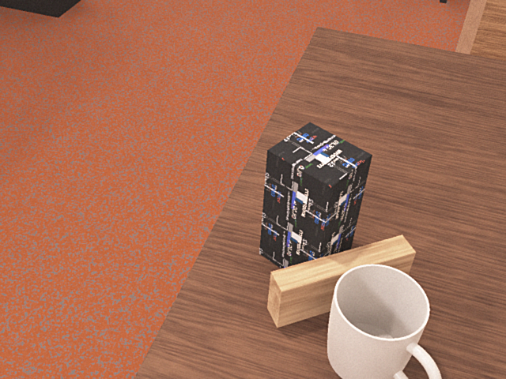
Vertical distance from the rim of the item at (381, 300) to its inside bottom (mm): 84
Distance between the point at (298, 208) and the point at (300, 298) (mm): 89
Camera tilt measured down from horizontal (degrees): 42
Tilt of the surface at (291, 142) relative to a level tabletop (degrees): 0
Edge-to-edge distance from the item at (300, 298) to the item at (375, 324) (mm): 16
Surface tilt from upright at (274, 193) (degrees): 0
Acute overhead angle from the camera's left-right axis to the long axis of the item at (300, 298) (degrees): 22
